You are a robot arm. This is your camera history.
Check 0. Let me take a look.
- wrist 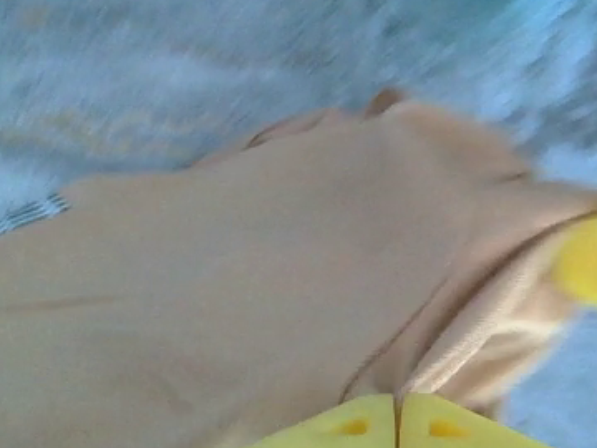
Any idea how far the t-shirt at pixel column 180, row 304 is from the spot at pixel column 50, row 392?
4.5 cm
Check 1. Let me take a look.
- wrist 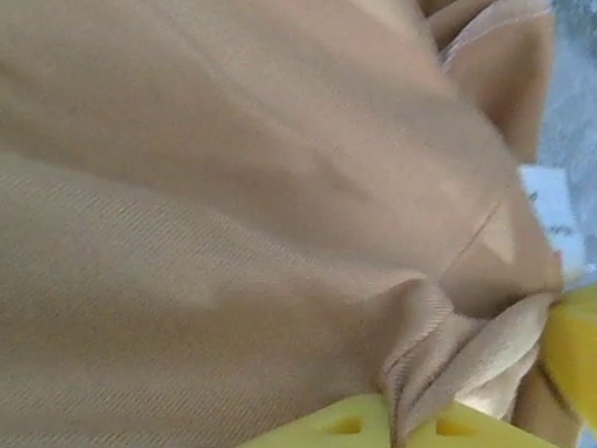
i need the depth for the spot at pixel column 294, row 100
11.8 cm
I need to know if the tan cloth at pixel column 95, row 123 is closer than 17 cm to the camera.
yes
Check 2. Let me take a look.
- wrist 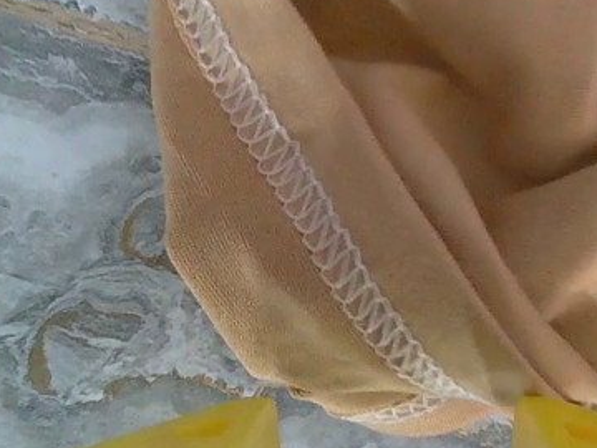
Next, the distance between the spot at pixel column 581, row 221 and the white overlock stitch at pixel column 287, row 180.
4.5 cm
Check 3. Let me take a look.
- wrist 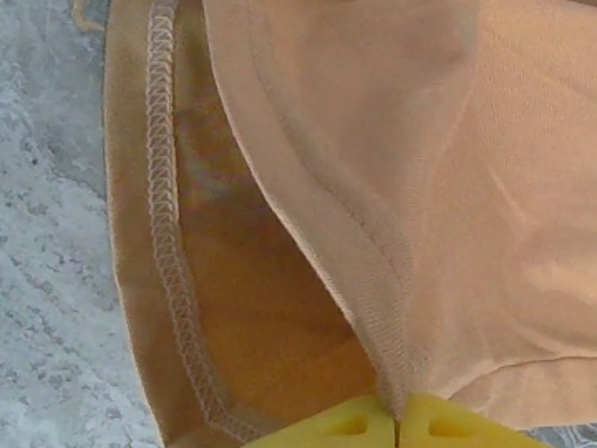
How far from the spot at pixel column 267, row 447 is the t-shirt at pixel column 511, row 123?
14.1 cm
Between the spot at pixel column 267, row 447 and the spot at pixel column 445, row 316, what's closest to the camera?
the spot at pixel column 267, row 447
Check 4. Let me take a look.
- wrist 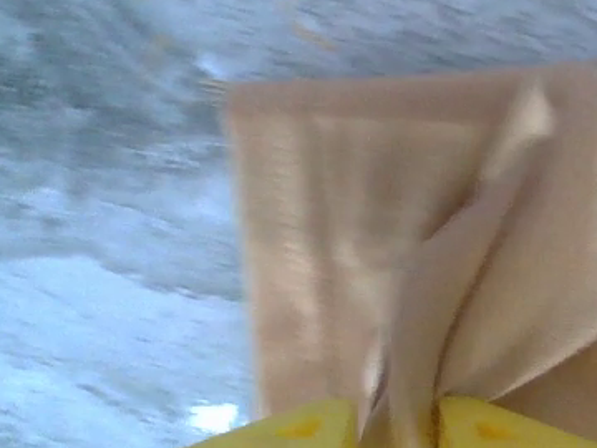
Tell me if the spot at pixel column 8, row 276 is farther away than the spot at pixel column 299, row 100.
yes
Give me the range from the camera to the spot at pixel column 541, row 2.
12.5 cm
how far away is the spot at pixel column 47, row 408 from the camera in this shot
16.4 cm
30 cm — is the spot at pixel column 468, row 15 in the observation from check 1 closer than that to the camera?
yes
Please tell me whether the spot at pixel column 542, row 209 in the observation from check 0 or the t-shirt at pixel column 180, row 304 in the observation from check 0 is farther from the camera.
the t-shirt at pixel column 180, row 304 in the observation from check 0
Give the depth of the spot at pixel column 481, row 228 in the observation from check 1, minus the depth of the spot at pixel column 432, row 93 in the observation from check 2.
2.6 cm
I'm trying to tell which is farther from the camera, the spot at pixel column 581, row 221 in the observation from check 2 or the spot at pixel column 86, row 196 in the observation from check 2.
the spot at pixel column 86, row 196 in the observation from check 2
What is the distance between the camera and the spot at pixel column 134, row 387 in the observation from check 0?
21.8 cm
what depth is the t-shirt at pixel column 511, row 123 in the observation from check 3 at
18.8 cm
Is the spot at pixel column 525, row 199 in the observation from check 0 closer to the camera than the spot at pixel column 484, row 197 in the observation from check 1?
no
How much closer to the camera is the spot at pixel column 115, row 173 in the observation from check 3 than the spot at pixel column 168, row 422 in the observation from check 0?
5.0 cm
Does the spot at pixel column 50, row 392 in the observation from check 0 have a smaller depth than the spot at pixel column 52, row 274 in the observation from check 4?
no
